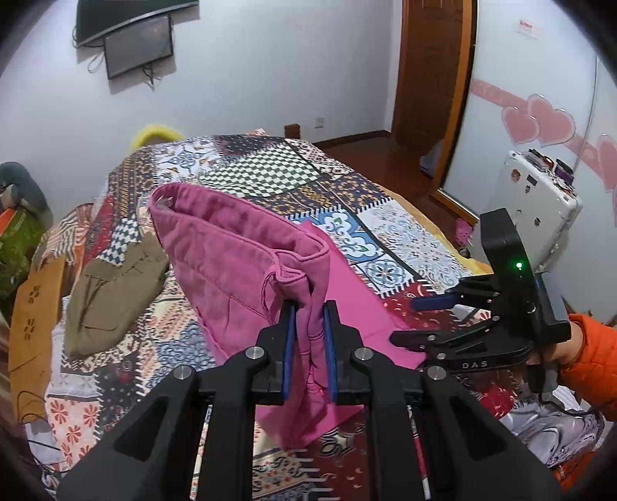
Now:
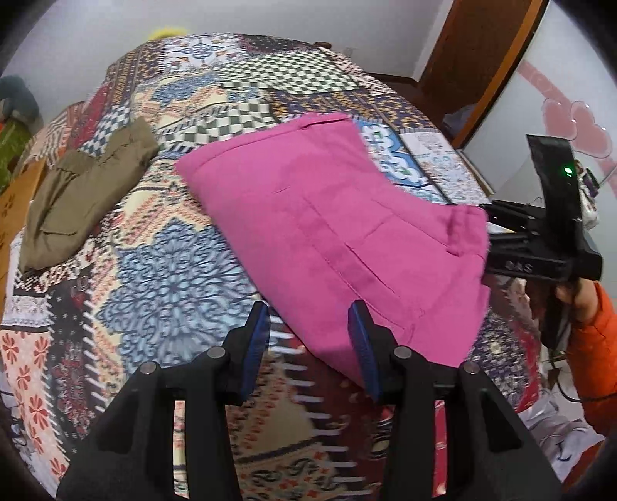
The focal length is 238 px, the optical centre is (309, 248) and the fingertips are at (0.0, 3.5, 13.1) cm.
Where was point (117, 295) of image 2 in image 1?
[160, 371]
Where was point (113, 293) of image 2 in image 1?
[157, 370]
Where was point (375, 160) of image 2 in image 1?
[336, 246]
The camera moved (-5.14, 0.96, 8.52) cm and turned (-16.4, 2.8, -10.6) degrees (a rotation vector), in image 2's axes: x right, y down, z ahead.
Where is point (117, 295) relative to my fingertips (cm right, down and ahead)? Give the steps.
Match in image 1: (160, 371)
Lens distortion: too large to triangulate
Estimated depth ≈ 12.7 cm
Right of the camera ≈ -14.0 cm
Down from the camera ≈ 3.4 cm
Offset = (right, down, depth) - fingertips = (-14.0, 3.4, 12.7) - (0.0, 3.5, 13.1) = (-14.0, -0.1, -0.4) cm
Would the fingertips close on that exact spot? no
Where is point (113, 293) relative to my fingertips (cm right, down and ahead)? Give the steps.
Match in image 1: (157, 370)
Lens distortion: too large to triangulate
Estimated depth ≈ 12.7 cm
Right of the camera ≈ -14.4 cm
Down from the camera ≈ 3.3 cm
Offset = (right, down, depth) - fingertips = (-14.4, 3.3, 12.7) - (0.0, 3.5, 13.1) = (-14.4, -0.2, -0.4) cm
Would the fingertips close on that exact spot? no
